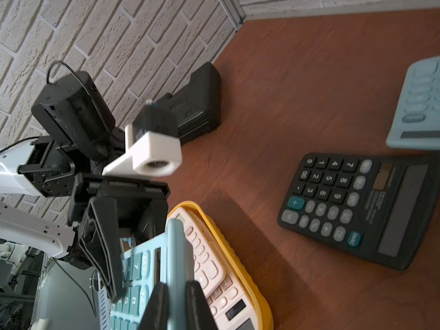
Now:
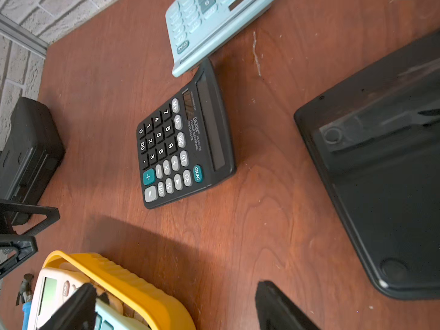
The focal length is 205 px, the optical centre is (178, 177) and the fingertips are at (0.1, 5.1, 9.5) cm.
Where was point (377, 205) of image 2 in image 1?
out of view
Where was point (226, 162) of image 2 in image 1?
[398, 256]
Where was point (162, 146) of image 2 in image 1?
[327, 190]
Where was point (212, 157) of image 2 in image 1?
[381, 238]
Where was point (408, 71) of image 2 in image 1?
out of view
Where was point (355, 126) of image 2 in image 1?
out of view
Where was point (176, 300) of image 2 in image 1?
[267, 303]
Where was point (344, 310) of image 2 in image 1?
out of view
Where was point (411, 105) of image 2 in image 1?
out of view
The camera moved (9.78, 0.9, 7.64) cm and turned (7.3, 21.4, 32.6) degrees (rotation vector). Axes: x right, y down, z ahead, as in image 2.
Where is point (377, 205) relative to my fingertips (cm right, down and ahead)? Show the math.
Same point in image 1: out of view, so can't triangulate
Estimated depth: about 12.7 cm
Right of the camera: about 12.4 cm
Down from the camera: about 1.6 cm
From the fingertips = (right, down, depth) - fingertips = (12.4, 1.6, 12.7) - (0.1, 5.1, 9.5) = (12.3, -3.5, 3.2) cm
Would closing now pinch that exact spot? no
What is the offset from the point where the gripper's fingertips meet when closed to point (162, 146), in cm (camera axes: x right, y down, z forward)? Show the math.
Same point in image 1: (327, 190)
Lens distortion: small
Corrected for the turn = (327, 190) rotated by (-7.3, -21.4, -32.6) degrees = (228, 161)
Disparity in x = 228 - 162 = 66 px
Pixels from centre = 228 - 178 = 50 px
Depth = (focal length * move right - pixels from centre * move ahead) / disparity = (205 * 9.78 - 50 * 7.64) / 66 = (2004.9 - 382) / 66 = 1622.9 / 66 = 24.6 cm
Right of the camera: about -1.8 cm
Down from the camera: about -3.5 cm
From the fingertips = (right, down, depth) - fingertips = (-1.8, -3.5, 24.6) - (0.1, 5.1, 9.5) = (-1.9, -8.6, 15.1) cm
Would closing now pinch that exact spot? no
